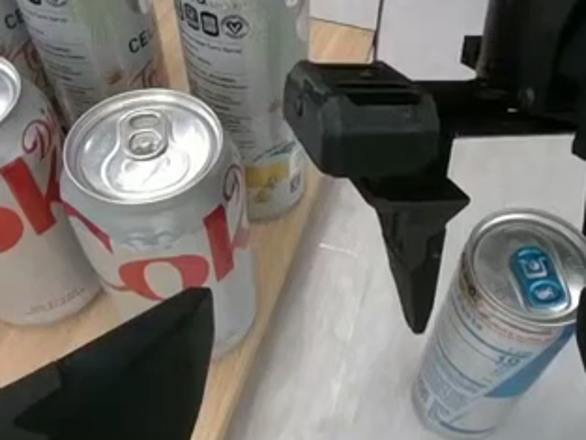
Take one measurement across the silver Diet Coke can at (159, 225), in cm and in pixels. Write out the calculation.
Physical span ~ 5.9 cm
Edge pixels: (79, 236), (246, 214)
Apparent span = sqrt((246 - 79)**2 + (236 - 214)**2) = 168 px
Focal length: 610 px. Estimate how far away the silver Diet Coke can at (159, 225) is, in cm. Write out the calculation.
Depth = focal length * physical span / apparent span = 610 * 5.9 / 168 = 21.4 cm
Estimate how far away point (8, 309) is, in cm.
27.4
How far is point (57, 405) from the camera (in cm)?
6.3
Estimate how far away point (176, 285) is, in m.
0.226
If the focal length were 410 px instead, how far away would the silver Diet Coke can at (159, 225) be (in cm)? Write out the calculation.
Depth = focal length * physical span / apparent span = 410 * 5.9 / 168 = 14.4 cm
